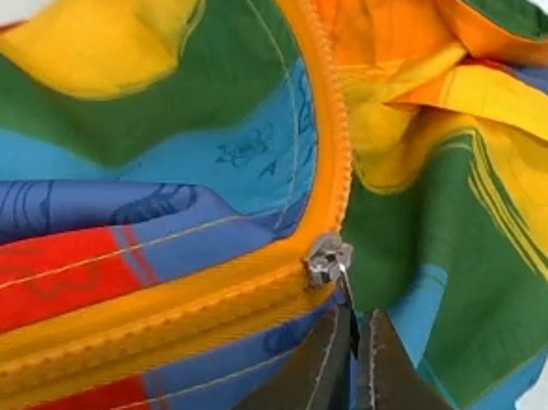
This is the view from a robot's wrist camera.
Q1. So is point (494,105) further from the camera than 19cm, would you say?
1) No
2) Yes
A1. 2)

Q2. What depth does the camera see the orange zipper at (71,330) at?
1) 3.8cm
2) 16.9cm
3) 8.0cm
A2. 2)

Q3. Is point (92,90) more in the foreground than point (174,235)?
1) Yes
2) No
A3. 2)

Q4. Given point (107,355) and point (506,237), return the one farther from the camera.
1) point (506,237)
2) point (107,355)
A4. 1)

